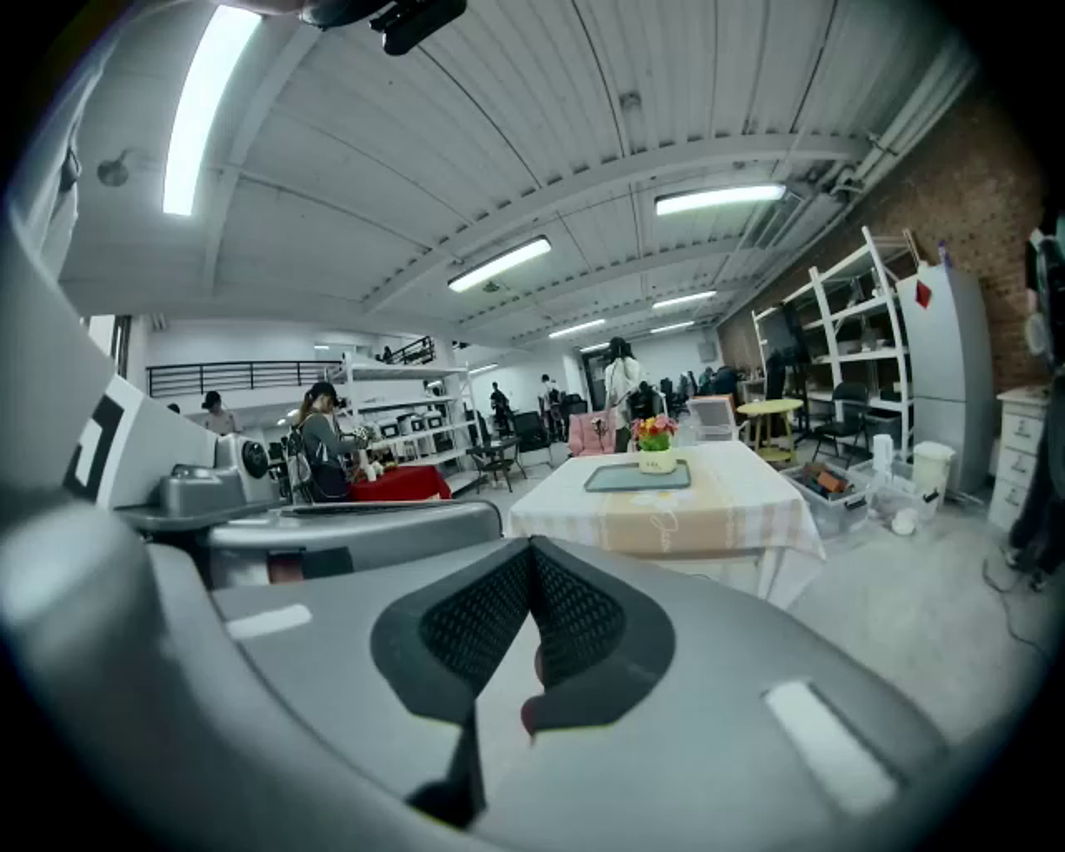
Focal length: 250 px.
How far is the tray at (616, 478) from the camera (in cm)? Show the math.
Actual size ≈ 34.3 cm
Opposite edges: (587, 480), (689, 474)
Size in pixels = √((689 - 587)² + (480 - 474)²) = 102 px
Distance from the camera = focal length · actual size / size in pixels = 250 · 34.3 / 102 = 84.1 cm
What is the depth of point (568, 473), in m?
1.044
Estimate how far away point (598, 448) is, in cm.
276.6
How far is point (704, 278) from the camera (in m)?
3.981
